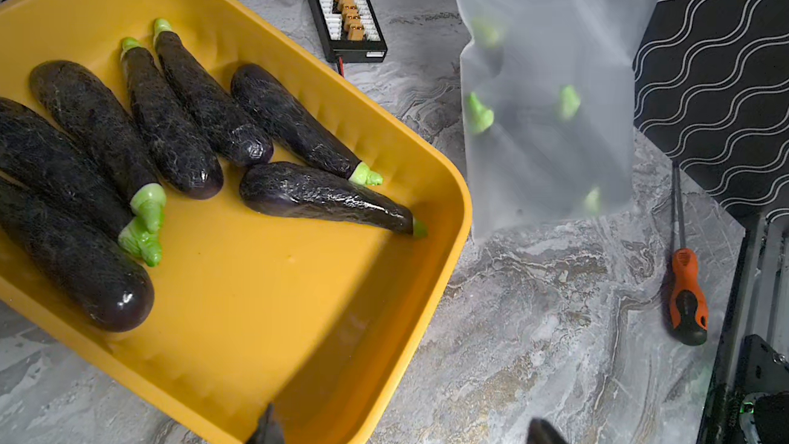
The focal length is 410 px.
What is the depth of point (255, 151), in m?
0.33
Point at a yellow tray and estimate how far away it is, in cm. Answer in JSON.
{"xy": [293, 311], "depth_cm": 32.2}
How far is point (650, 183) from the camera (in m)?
0.54
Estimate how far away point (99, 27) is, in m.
0.33
